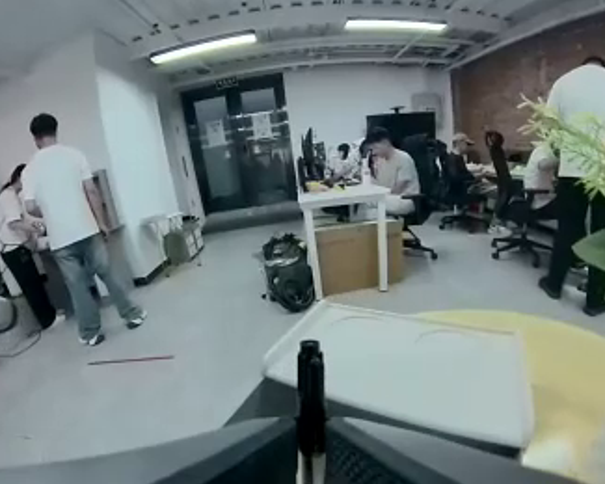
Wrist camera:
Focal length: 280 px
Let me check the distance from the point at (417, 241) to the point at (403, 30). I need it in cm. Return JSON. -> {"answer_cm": 316.6}
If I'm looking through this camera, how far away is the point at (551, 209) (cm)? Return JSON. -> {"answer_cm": 184.1}
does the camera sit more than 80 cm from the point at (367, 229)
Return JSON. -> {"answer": true}
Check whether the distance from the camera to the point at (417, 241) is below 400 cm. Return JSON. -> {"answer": true}
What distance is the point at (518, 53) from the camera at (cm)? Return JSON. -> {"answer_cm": 277.7}
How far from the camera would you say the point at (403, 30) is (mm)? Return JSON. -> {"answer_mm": 3419}
